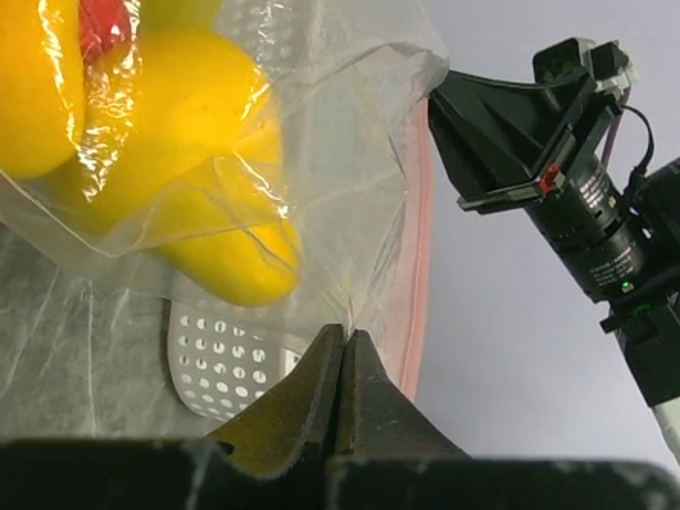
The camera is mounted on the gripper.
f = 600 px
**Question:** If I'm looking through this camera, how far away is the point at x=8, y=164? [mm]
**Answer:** about 118mm

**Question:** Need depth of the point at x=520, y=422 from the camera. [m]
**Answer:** about 0.775m

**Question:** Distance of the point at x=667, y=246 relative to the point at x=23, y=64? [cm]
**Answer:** about 37.1cm

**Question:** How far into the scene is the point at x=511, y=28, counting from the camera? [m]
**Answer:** about 0.818m

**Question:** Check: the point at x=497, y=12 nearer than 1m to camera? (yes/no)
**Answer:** yes

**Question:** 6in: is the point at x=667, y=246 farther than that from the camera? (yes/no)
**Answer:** yes

